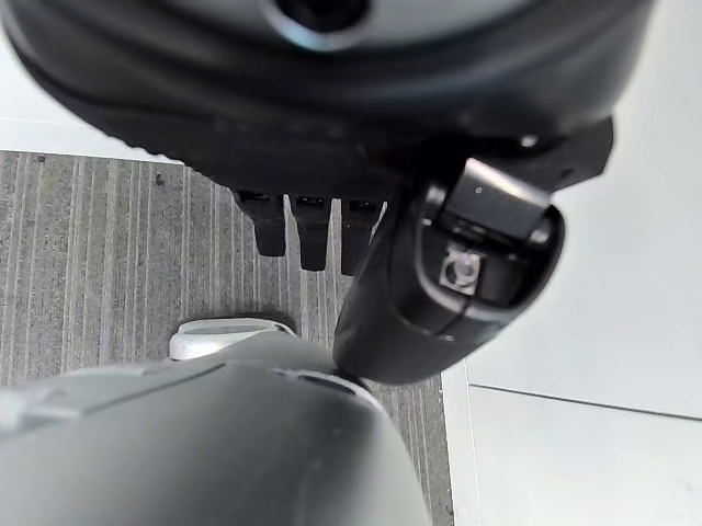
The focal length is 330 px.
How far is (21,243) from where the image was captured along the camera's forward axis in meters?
0.540

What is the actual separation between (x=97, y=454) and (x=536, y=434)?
0.504 meters

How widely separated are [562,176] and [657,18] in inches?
15.32

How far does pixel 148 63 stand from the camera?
0.043m

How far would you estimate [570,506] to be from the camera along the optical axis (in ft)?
1.310

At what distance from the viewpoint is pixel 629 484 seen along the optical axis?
328 mm

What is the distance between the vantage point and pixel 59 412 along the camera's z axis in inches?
4.14

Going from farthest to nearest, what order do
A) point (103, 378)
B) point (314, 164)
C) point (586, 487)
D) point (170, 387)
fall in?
point (586, 487) > point (103, 378) > point (170, 387) > point (314, 164)

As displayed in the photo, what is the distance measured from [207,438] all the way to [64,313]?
65.1 centimetres

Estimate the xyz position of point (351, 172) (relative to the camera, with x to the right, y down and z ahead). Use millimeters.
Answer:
(-3, -19, 63)

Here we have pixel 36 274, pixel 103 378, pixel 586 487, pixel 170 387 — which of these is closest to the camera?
pixel 170 387

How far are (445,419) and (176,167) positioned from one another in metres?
0.719

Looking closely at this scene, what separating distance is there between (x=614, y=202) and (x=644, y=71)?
11.8cm

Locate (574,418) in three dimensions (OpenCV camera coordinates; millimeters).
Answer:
(245, 169, 391)

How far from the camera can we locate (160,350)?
0.575 m

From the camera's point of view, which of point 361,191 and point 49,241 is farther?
point 49,241

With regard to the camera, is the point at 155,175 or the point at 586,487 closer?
the point at 586,487

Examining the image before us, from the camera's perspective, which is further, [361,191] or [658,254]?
[658,254]

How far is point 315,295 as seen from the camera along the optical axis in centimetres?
65.0

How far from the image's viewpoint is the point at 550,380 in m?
0.423

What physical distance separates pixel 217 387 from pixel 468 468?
26.50 inches

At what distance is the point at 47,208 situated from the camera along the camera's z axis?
558mm

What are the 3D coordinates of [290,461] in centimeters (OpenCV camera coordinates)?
(-2.0, 4.9, 8.6)
